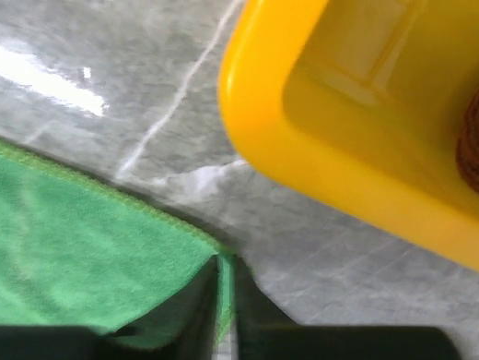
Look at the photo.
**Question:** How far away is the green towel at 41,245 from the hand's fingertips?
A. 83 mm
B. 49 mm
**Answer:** A

